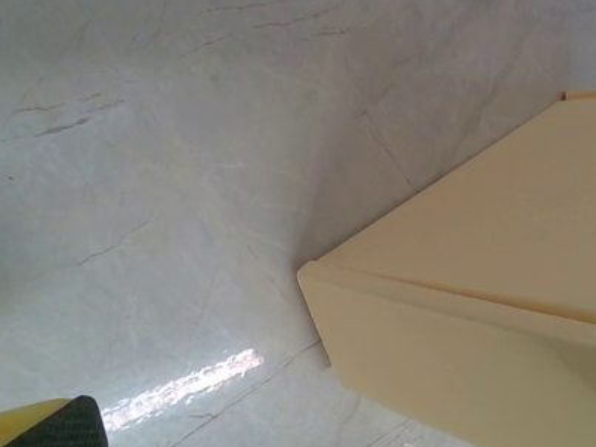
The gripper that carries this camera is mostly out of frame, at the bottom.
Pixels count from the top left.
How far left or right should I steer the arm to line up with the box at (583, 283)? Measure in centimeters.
3.9 right
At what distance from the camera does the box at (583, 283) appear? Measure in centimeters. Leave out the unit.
11.5
